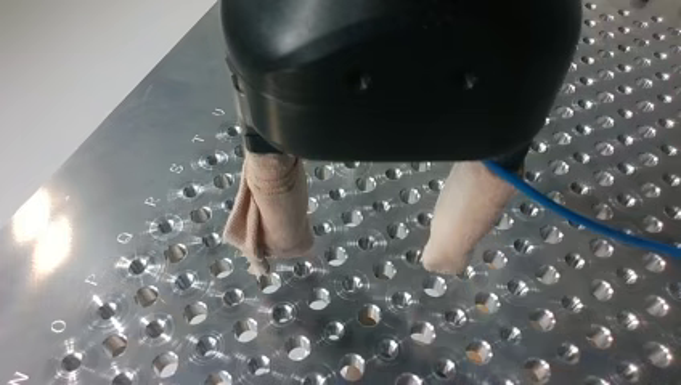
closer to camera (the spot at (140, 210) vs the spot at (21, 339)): The spot at (21, 339)
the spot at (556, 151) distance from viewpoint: 9.2 in
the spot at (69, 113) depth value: 9.5 in
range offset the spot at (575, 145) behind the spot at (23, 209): 1.2 in
